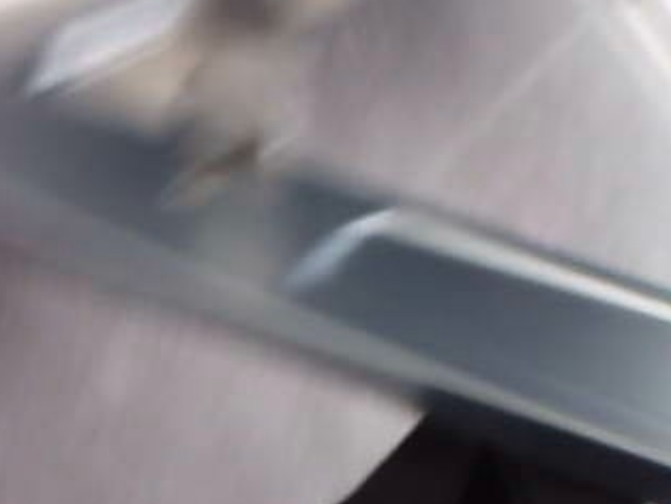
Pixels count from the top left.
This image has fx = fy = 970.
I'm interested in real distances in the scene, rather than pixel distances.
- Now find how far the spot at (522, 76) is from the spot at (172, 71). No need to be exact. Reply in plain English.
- It's about 0.22 m.
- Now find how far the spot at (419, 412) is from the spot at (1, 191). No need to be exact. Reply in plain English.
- It's about 0.05 m.
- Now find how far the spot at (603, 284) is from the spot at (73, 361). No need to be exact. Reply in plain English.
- It's about 0.13 m.
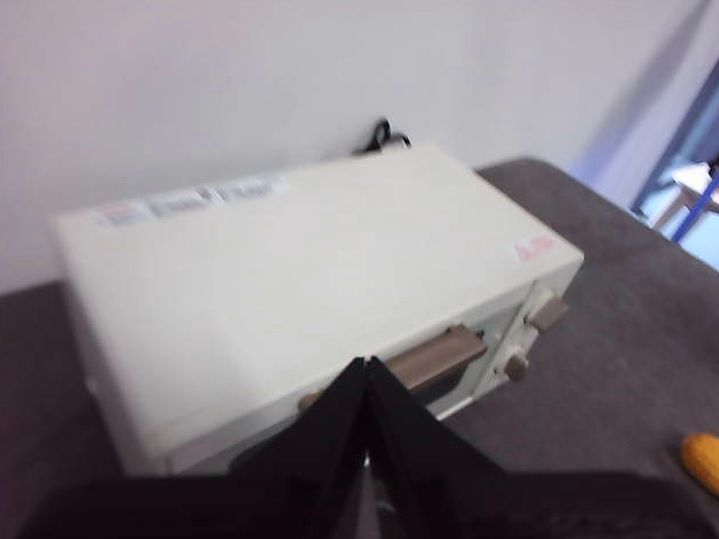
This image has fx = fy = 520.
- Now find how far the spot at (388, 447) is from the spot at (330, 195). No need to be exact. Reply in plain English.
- It's about 0.36 m.
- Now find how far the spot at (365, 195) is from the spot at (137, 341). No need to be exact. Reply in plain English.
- It's about 0.22 m.
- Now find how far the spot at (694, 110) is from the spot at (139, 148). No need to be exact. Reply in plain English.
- It's about 1.46 m.
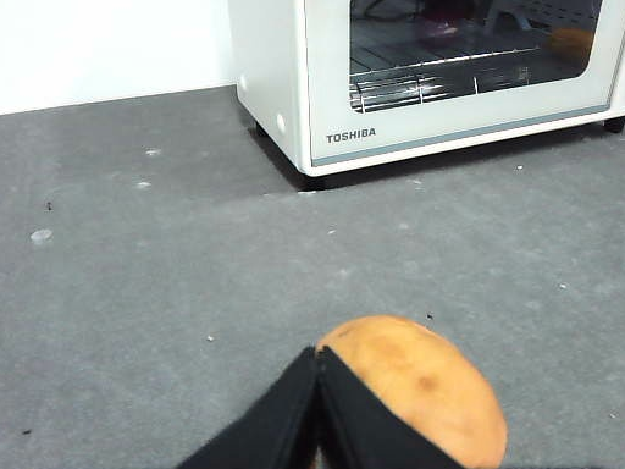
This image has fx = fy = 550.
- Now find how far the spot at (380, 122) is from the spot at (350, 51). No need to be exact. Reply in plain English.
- It's about 0.06 m.
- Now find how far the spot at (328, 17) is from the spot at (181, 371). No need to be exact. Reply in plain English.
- It's about 0.25 m.
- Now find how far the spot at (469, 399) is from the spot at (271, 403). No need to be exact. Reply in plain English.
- It's about 0.12 m.
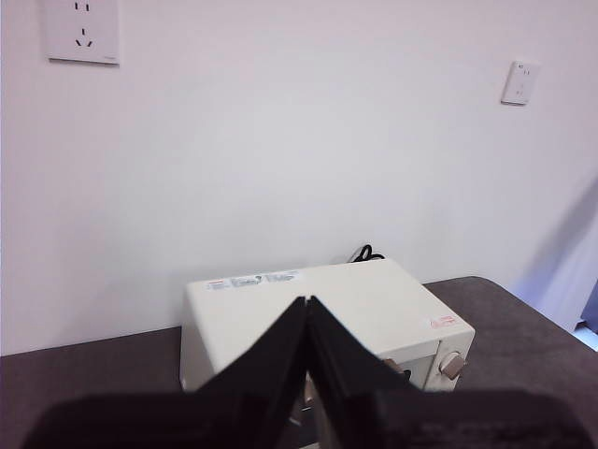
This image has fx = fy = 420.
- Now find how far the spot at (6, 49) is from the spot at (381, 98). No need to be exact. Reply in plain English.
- It's about 0.59 m.
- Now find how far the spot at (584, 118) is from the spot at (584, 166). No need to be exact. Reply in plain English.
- It's about 0.16 m.
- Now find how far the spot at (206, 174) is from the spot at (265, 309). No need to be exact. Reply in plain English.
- It's about 0.28 m.
